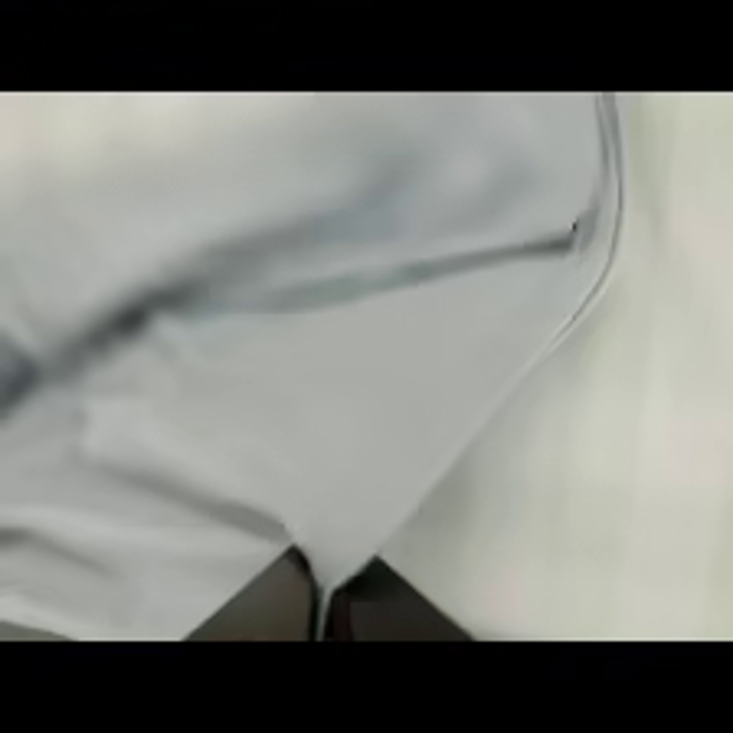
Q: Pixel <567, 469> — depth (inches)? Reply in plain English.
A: Pixel <567, 469> is at a depth of 15.2 inches.
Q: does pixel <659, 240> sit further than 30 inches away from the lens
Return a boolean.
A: false
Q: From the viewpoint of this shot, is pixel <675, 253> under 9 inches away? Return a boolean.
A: false
